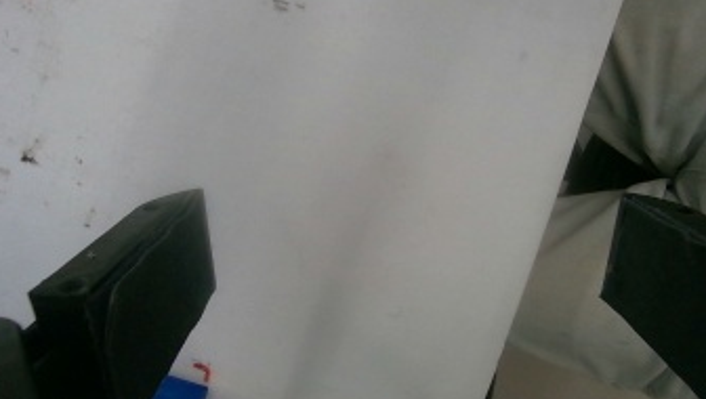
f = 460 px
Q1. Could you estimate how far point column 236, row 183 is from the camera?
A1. The depth is 22.8 cm.

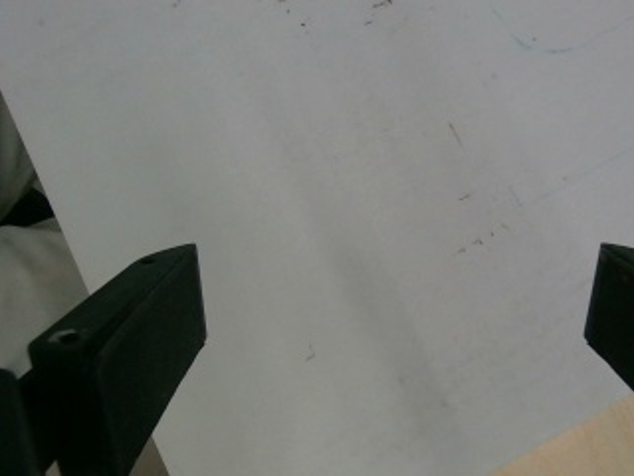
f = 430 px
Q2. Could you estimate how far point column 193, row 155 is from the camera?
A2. The depth is 27.0 cm.

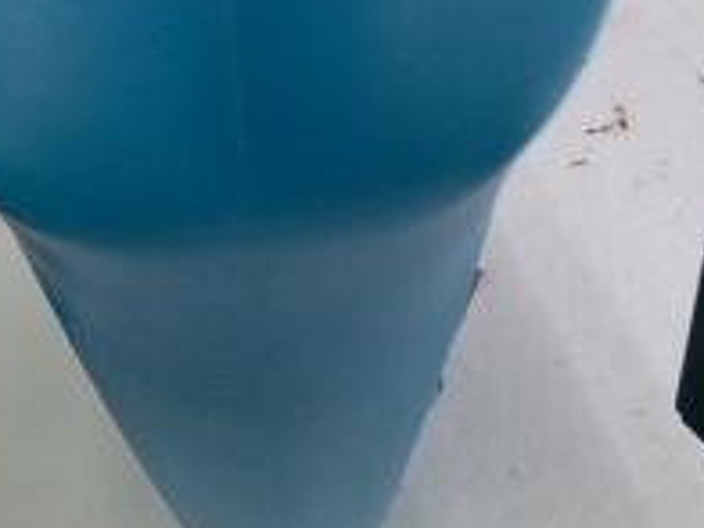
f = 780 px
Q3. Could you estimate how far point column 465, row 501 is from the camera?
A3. The depth is 18.7 cm.

